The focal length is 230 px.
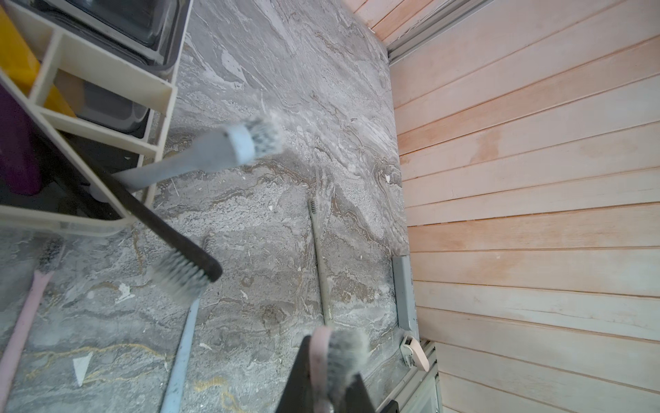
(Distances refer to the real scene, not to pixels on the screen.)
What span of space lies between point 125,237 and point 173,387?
0.401ft

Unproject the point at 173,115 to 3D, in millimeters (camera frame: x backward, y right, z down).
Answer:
(-219, -143, -85)

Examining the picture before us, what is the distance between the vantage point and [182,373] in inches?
7.78

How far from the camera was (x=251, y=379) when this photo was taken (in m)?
0.25

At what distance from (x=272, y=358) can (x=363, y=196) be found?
0.28m

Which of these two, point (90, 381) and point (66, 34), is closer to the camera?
point (66, 34)

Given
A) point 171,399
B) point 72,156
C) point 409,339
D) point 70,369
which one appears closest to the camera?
point 72,156

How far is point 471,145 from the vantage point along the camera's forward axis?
525mm

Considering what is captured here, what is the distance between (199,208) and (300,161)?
150 millimetres

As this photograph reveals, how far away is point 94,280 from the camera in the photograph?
17.1 cm

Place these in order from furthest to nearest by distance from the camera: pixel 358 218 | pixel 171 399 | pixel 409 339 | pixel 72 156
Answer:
1. pixel 409 339
2. pixel 358 218
3. pixel 171 399
4. pixel 72 156

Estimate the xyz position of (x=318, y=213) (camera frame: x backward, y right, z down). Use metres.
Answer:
(-0.342, -0.009, 0.004)

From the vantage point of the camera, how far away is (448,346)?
1.911 ft

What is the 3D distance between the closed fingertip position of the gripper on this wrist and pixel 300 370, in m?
0.02

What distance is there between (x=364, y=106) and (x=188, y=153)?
1.515 feet

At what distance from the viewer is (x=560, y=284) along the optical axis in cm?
44.3

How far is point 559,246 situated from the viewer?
1.442ft

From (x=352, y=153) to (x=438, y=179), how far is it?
0.28m

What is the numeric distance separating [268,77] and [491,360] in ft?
2.28

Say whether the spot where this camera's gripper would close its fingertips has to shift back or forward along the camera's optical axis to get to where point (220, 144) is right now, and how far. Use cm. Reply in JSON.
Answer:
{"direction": "back", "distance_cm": 3.7}

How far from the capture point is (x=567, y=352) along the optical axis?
439 millimetres

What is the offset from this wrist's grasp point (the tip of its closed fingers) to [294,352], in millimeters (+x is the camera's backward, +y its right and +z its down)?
(-193, -37, 114)

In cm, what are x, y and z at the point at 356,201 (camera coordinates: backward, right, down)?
(-41.6, 5.8, -1.7)

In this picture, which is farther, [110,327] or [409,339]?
[409,339]

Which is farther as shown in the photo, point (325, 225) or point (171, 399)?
point (325, 225)

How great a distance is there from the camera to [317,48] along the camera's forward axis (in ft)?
1.25

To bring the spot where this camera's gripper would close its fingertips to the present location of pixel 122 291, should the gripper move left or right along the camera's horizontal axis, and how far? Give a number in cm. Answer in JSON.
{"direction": "left", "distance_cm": 15.8}
